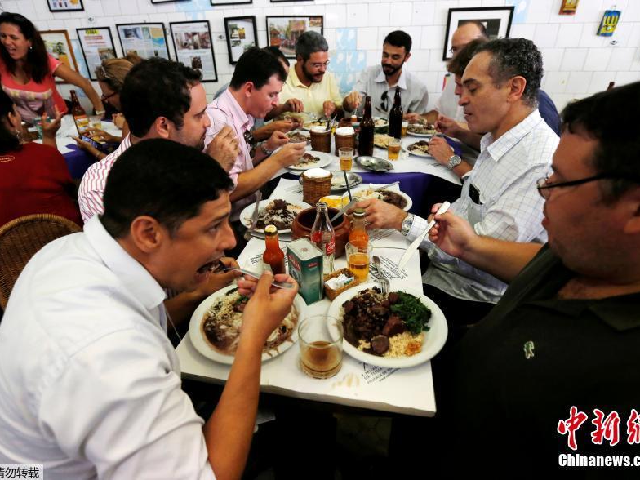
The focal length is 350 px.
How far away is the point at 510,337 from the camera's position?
1087 mm

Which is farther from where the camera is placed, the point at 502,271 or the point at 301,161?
the point at 301,161

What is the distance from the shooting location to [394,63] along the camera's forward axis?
4.24m

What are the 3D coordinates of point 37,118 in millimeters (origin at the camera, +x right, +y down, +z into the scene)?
(-3009, -1290, 3706)

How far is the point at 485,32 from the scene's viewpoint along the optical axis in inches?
175

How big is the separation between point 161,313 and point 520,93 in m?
2.10

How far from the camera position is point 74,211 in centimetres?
265

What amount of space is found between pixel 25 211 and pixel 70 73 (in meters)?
3.37

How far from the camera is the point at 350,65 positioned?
5.04 metres

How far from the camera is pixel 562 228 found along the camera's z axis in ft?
3.32

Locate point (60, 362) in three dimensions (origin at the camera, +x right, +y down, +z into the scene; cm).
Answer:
(-57, 27, 76)

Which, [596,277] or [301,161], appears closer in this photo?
[596,277]

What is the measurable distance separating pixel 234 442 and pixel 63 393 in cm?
44

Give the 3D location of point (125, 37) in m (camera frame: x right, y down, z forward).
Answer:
(-2.91, -3.02, 5.21)

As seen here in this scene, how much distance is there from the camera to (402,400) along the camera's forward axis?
3.63 ft

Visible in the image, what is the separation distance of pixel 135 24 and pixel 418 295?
19.2ft

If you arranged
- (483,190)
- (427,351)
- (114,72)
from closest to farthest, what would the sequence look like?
(427,351)
(483,190)
(114,72)

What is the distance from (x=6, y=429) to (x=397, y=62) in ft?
15.0

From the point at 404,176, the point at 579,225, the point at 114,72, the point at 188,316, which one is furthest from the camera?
the point at 114,72

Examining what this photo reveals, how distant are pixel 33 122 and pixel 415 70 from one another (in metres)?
4.92

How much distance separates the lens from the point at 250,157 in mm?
3033

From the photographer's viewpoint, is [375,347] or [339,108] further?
[339,108]

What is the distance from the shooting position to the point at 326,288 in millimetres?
1521
